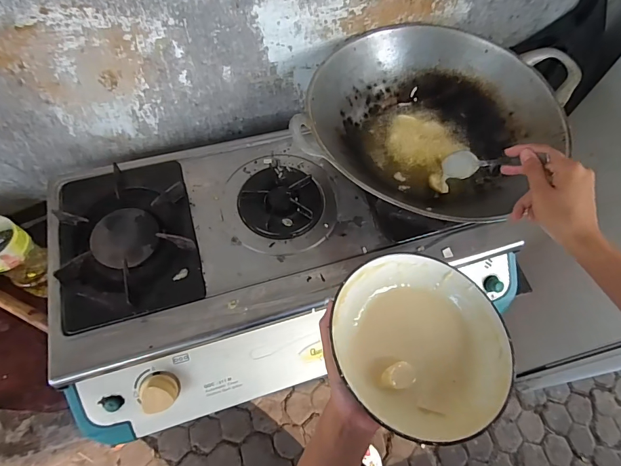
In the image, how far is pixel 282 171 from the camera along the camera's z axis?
2.138 ft

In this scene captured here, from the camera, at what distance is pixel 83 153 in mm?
703

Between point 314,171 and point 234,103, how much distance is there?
7.80 inches

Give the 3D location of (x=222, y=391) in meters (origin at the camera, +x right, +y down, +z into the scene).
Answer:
(-0.132, 0.236, 0.570)

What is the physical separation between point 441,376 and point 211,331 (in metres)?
0.30

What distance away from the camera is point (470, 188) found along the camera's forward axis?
1.933ft

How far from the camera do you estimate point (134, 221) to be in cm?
59.0

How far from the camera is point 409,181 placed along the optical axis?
0.60 metres

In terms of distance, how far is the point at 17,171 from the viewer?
0.70 m

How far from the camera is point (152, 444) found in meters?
1.22

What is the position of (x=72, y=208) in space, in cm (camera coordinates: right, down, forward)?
(-37.5, -3.9, 60.4)

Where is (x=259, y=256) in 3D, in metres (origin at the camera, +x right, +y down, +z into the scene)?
(-0.078, 0.036, 0.590)

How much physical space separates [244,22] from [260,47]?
4.9 cm

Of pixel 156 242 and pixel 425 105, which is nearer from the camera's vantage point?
pixel 156 242

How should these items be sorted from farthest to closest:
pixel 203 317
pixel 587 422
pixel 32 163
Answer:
pixel 587 422 > pixel 32 163 > pixel 203 317

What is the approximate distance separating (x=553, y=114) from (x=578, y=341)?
754mm

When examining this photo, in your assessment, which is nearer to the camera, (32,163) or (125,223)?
(125,223)

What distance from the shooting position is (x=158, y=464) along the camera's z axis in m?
1.19

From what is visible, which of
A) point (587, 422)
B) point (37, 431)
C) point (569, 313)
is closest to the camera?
point (569, 313)

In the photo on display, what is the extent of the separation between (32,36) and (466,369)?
2.205 ft

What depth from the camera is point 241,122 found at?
0.74 m

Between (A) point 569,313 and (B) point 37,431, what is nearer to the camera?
(A) point 569,313

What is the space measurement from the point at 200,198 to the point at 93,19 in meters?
0.28
